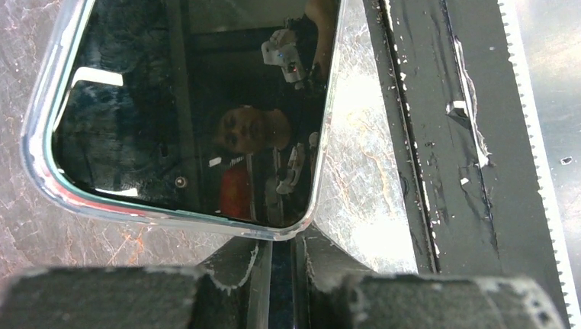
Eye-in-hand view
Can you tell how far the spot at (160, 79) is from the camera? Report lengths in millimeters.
I'd say 73 mm.
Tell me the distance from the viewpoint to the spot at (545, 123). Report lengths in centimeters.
34.2 cm or so.
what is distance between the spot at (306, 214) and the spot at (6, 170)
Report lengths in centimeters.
I get 44.7 cm.
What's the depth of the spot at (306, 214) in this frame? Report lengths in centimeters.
About 9.5 cm.
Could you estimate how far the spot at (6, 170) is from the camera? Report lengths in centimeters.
38.2 cm, roughly.
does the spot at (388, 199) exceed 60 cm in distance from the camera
no
